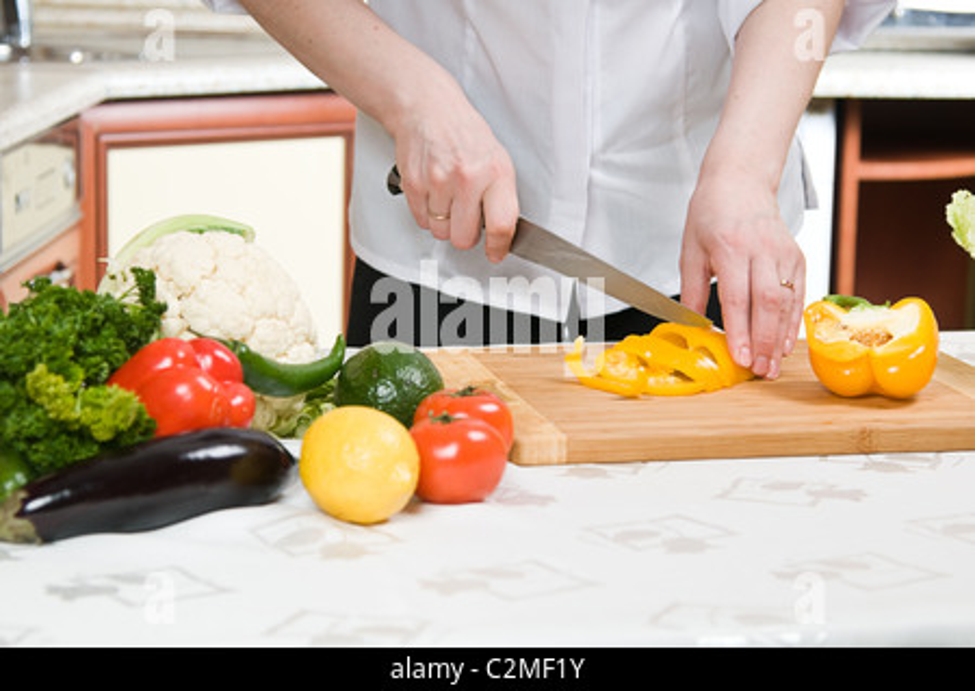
Check which of the red bell pepper near column 187, row 384 and the knife near column 586, row 267 is farther from the camera.
(A) the red bell pepper
(B) the knife
Answer:
(B) the knife
Across, is the lemon near column 358, row 464 bigger than 0.14 feet?
(A) No
(B) Yes
Answer:
(B) Yes
How about the red tomato near column 458, row 460, does it exceed 0.4 feet across?
(A) Yes
(B) No
Answer:
(B) No
